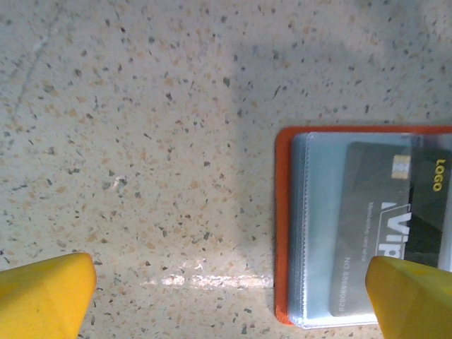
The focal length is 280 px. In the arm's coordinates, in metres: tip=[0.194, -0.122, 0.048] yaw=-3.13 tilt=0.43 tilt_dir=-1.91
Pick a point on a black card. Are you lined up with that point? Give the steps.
Black card: at (396, 185)
Spot straight below the gripper: (216, 233)
Gap right in the image ≈ 0.085 m
Gap up in the image ≈ 0.023 m
Image right, in the arm's axes = (cos(yaw), sin(yaw)) = (cos(-3.13), sin(-3.13)) = (-1.000, -0.012)
Image up, in the arm's axes = (-sin(yaw), cos(yaw)) = (0.012, -1.000)
Move = gap right · image right + gap up · image up = 0.085 · (-1.000, -0.012) + 0.023 · (0.012, -1.000) = (-0.085, -0.024) m
Goal = tip + move = (0.194, -0.122) + (-0.085, -0.024) = (0.109, -0.146) m
Length of the move = √((-0.085)² + (-0.024)²) = 0.088 m
Lined up (within 0.02 m)? 0.088 ≥ 0.02, so no
